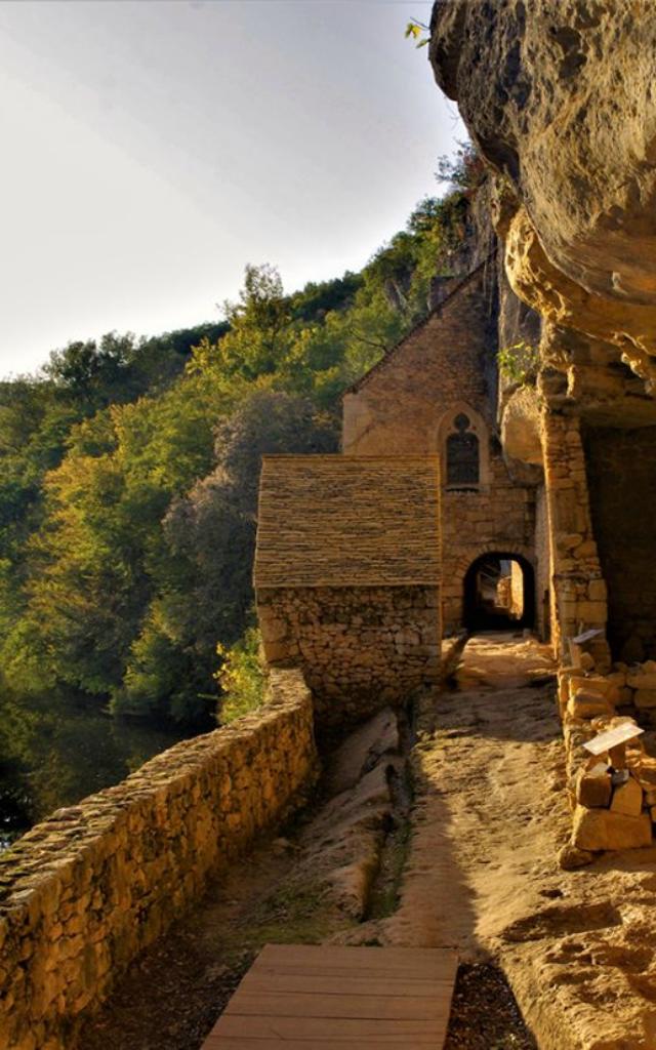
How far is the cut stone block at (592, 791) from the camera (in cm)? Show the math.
Endpoints: (593, 770), (593, 809)
Real size ~ 25.6 cm
Size in the image = 809 - 770 = 39 px
Focal length ~ 1030 px
Depth = focal length * real size / size in the image = 1030 * 25.6 / 39 = 676.1 cm
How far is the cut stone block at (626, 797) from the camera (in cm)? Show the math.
Endpoints: (631, 777), (631, 816)
Real size ~ 25.3 cm
Size in the image = 816 - 777 = 39 px
Depth = focal length * real size / size in the image = 1030 * 25.3 / 39 = 668.2 cm
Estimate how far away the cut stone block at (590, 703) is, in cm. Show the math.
Endpoints: (567, 703), (614, 711)
Real size ~ 38.9 cm
Size in the image = sqrt((614 - 567)**2 + (711 - 703)**2) = 48 px
Depth = focal length * real size / size in the image = 1030 * 38.9 / 48 = 834.7 cm
